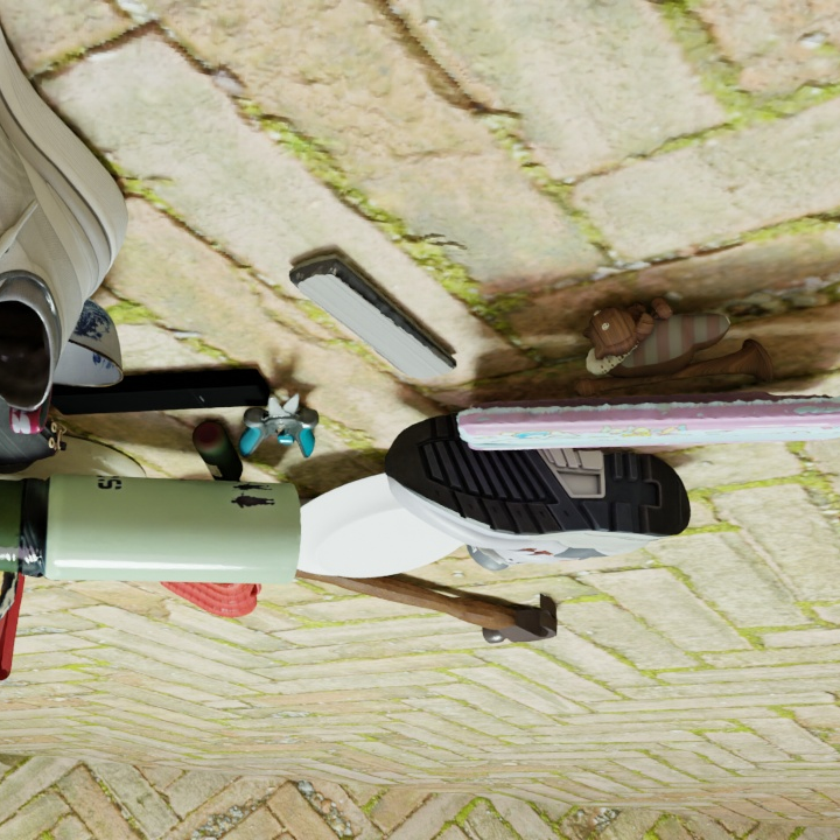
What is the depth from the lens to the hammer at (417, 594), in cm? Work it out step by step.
Opposite edges: (296, 576), (557, 614)
Physical size across the line of sight ≈ 26.6 cm
Apparent size = √((557 − 296)² + (614 − 576)²) = 264 px
Focal length ≈ 1070 px
Depth = focal length × physical size / apparent size = 1070 × 26.6 / 264 = 107.8 cm
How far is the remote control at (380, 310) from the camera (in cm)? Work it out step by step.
Opposite edges: (305, 258), (441, 376)
Physical size across the line of sight ≈ 10.3 cm
Apparent size = √((441 − 305)² + (376 − 258)²) = 180 px
Depth = focal length × physical size / apparent size = 1070 × 10.3 / 180 = 61.2 cm
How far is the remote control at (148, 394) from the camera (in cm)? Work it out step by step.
Opposite edges: (51, 395), (269, 385)
Physical size across the line of sight ≈ 14.5 cm
Apparent size = √((269 − 51)² + (395 − 385)²) = 218 px
Depth = focal length × physical size / apparent size = 1070 × 14.5 / 218 = 71.2 cm
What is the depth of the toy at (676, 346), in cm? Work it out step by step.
Opposite edges: (578, 382), (773, 369)
Physical size across the line of sight ≈ 10.7 cm
Apparent size = √((773 − 578)² + (382 − 369)²) = 195 px
Depth = focal length × physical size / apparent size = 1070 × 10.7 / 195 = 58.7 cm
